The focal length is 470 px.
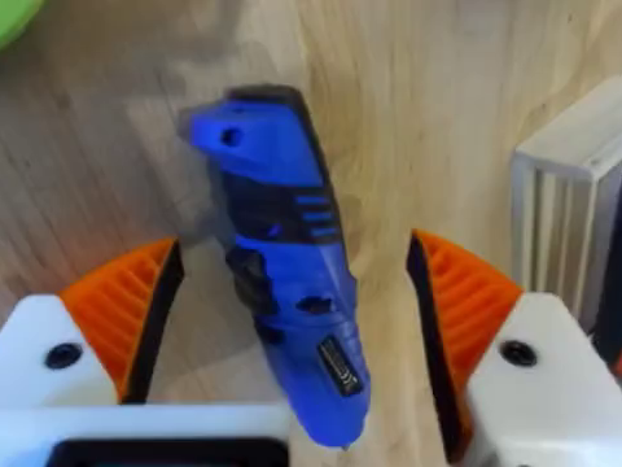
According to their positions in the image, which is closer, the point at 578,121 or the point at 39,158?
the point at 39,158

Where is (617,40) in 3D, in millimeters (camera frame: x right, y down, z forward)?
(210, -133, 336)

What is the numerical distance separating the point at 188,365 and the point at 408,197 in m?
0.148

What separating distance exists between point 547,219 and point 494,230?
3.4cm

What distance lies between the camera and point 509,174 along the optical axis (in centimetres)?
32.6

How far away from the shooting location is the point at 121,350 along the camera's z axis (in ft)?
0.476

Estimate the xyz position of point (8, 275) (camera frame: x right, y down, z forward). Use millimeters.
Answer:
(-105, 15, 158)

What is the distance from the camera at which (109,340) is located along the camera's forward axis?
0.486 feet

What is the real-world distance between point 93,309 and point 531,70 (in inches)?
10.85

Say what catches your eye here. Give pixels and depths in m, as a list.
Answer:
- blue screwdriver (277,286): 0.189 m

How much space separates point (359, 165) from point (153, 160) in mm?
106

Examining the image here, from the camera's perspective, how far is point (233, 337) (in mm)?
235

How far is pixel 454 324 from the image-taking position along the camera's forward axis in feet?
0.512

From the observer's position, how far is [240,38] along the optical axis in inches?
6.81

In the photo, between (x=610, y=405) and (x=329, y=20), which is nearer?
(x=610, y=405)

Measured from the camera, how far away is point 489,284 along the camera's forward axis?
17.0 cm

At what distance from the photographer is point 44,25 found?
0.443ft

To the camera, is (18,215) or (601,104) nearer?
(18,215)
